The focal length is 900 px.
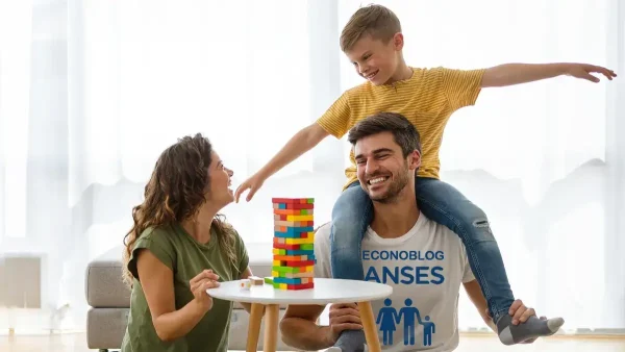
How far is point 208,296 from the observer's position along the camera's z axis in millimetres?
2113

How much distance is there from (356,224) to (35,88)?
302cm

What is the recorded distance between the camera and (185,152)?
2.45 m

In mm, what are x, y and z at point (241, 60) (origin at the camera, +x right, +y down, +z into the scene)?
(-381, -614, 4809)

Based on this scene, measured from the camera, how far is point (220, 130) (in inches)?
189

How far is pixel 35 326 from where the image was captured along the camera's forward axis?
485cm

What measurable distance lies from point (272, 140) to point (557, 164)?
148 cm

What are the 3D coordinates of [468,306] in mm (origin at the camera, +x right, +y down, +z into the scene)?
(799, 671, 4625)

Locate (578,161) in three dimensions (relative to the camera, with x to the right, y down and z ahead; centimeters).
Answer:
(136, -7, 459)

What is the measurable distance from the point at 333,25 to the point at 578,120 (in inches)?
53.1

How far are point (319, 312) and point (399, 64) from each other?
0.80m

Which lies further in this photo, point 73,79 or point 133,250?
point 73,79

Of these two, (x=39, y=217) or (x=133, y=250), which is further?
(x=39, y=217)

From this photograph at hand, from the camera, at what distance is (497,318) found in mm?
2377

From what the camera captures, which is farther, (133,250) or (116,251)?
(116,251)

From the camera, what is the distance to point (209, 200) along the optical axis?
2443mm

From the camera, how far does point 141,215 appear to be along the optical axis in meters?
2.43

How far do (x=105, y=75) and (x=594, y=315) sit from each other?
2.86m

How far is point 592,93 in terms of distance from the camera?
15.0ft

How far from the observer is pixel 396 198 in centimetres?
249

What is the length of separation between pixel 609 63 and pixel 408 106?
2.26m
